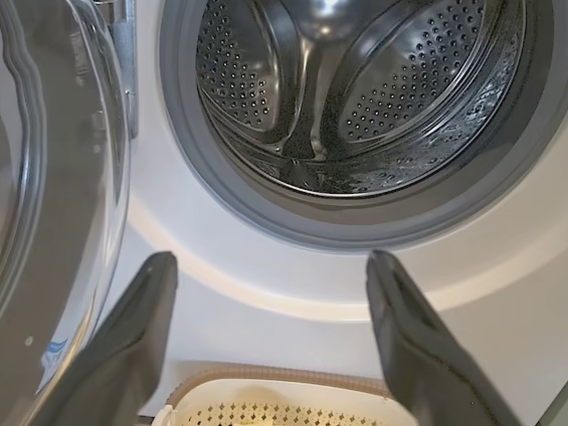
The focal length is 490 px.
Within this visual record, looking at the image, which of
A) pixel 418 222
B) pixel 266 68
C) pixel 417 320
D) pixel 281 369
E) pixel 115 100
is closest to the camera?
pixel 417 320

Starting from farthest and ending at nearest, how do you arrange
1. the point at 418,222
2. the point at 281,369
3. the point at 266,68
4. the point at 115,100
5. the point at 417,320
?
the point at 281,369 → the point at 418,222 → the point at 266,68 → the point at 115,100 → the point at 417,320

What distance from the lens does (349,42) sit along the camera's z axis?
0.383 metres

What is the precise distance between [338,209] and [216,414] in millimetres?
267

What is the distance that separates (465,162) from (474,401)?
15.64 inches

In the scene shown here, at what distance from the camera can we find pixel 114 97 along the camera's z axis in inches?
9.04

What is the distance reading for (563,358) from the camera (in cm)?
52.8

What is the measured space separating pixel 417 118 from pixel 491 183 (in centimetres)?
9.0

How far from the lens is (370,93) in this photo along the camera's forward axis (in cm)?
39.5

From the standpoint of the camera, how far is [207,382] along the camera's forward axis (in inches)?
20.56

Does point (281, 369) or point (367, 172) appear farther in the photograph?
point (281, 369)

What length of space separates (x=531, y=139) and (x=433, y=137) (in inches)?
3.05

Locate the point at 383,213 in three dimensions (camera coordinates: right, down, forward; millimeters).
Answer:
(93, 1, 464)

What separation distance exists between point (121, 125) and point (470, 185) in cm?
31.2

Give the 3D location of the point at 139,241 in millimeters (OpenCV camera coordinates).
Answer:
(-131, 26, 448)

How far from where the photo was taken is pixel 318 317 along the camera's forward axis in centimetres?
50.3

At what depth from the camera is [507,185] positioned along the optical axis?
1.419ft

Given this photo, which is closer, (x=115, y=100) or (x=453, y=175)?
(x=115, y=100)

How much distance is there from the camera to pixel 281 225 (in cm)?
46.2

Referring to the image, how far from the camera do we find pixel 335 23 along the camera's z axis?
1.233ft

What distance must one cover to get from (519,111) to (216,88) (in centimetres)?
24.6

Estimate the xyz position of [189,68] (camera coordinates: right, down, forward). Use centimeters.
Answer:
(-7.3, -11.2, 37.9)

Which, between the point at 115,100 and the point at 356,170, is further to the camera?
the point at 356,170
